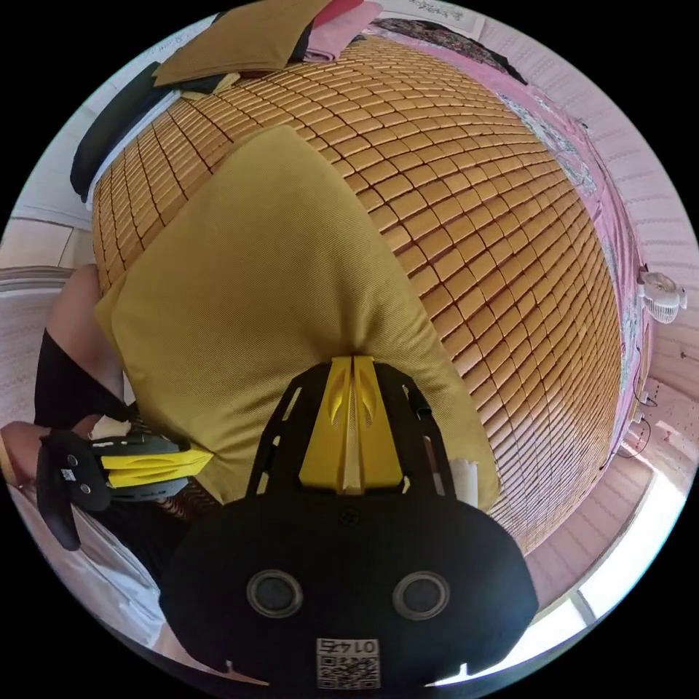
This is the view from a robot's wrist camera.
Input: Pick the farther one: the spot at column 212, row 418 or the spot at column 380, row 456.
Output: spot at column 212, row 418
Input: From where this photo was taken, how far away is the spot at column 455, row 228 (m)?
Output: 0.137
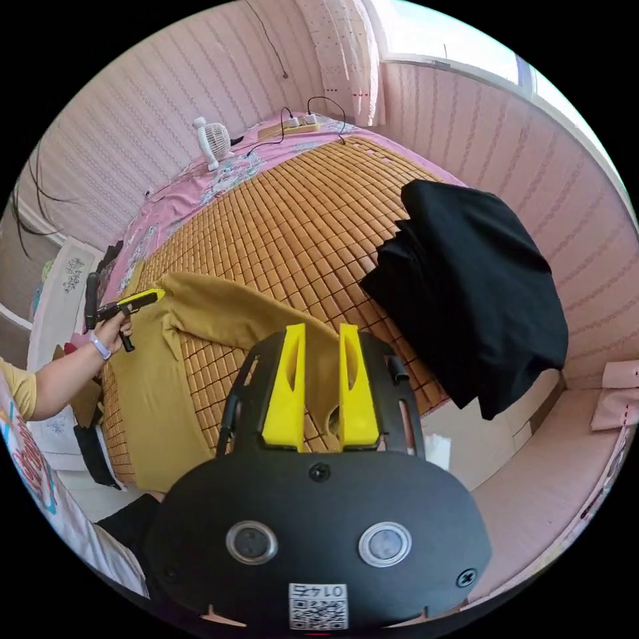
Input: Pick the farther one: the spot at column 215, row 238 or the spot at column 365, row 241.
Output: spot at column 215, row 238
Input: From where this photo was taken, how far away is the spot at column 231, row 182 (m)?
Output: 0.528
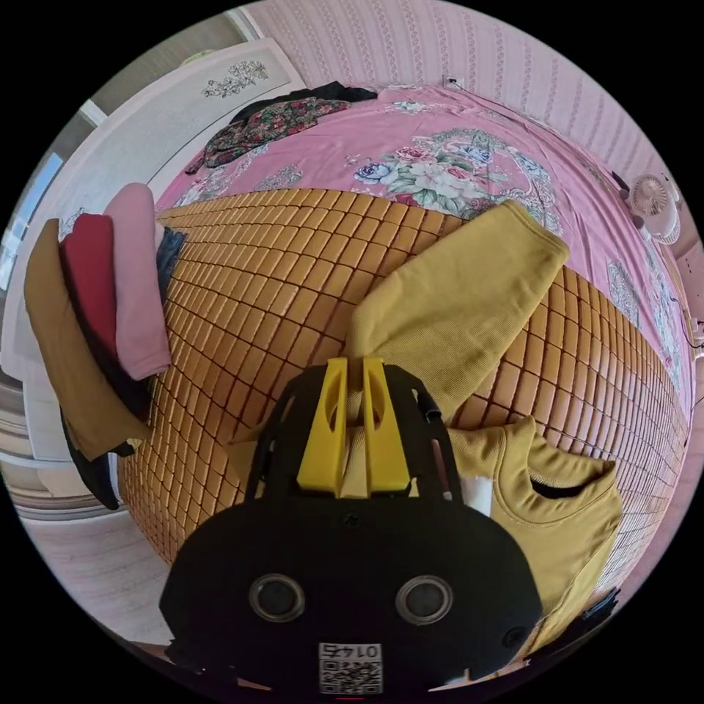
Input: Pick the farther one: the spot at column 531, row 292 or the spot at column 413, row 222.
Output: spot at column 413, row 222
Input: From where this photo was taken, how far away is the spot at column 257, row 259 (m)?
Output: 0.141
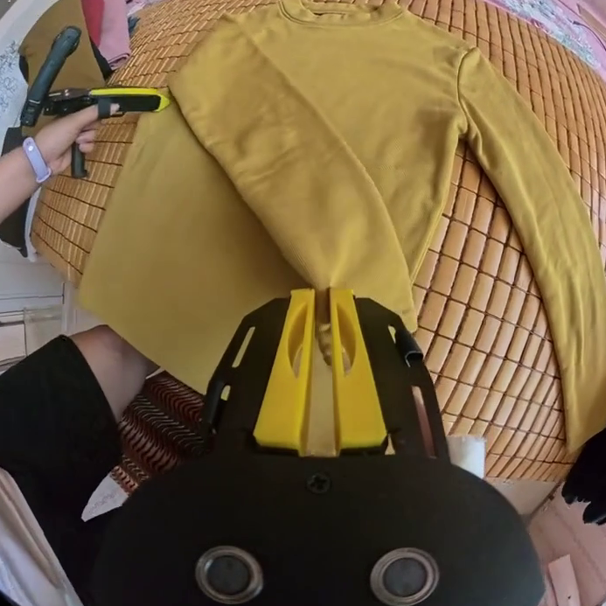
Input: From where this photo was taken, how far away is the spot at column 390, row 132 (m)?
Output: 0.199
